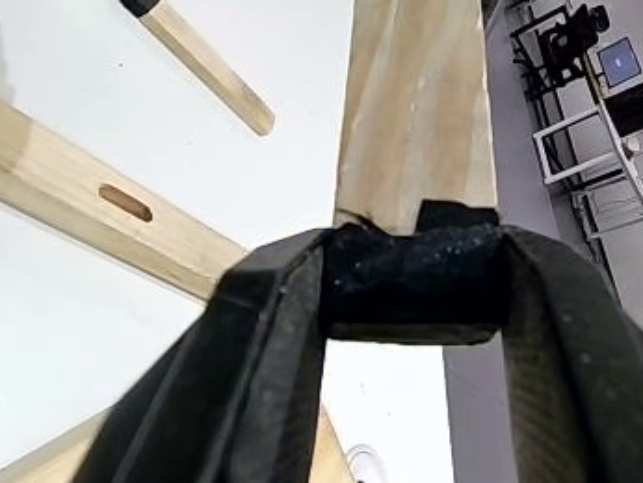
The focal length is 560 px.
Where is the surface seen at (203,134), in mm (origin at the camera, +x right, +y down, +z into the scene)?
(-79, -74, 403)

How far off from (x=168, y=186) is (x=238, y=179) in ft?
0.214

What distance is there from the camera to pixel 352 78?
0.412 feet

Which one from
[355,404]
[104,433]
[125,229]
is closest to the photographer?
[104,433]

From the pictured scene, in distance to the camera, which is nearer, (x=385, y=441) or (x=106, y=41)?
(x=106, y=41)

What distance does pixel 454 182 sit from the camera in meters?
0.107

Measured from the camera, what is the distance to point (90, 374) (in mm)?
289

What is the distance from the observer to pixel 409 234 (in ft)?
0.331

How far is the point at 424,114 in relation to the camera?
11.6 centimetres

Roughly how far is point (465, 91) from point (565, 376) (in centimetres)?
7.5

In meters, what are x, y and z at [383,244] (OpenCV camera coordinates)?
(0.011, 0.000, 0.098)

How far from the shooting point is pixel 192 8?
0.438m

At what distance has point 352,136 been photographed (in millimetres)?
118

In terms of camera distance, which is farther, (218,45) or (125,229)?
(218,45)

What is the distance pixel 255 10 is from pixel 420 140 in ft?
1.465

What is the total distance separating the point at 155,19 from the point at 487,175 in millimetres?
340

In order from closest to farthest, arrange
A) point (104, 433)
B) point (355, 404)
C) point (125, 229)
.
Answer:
point (104, 433)
point (125, 229)
point (355, 404)

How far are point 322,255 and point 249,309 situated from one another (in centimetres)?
2.7

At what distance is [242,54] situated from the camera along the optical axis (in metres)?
0.471

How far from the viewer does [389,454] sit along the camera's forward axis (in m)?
0.454

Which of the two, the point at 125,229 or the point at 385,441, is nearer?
the point at 125,229

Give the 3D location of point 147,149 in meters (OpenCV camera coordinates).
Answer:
(-0.102, -0.056, 0.358)

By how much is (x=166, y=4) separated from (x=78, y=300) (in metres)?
0.215
